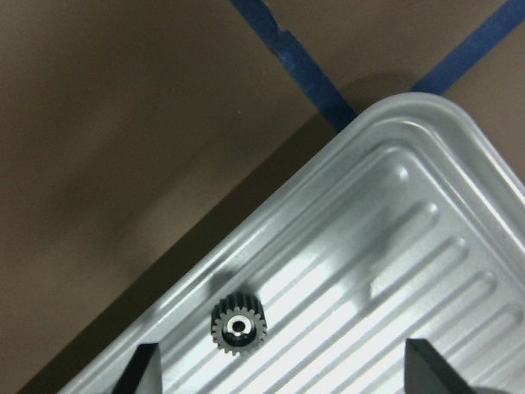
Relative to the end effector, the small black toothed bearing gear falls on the left.
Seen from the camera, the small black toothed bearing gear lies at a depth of 15.5 cm.
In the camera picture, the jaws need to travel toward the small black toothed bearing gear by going up.
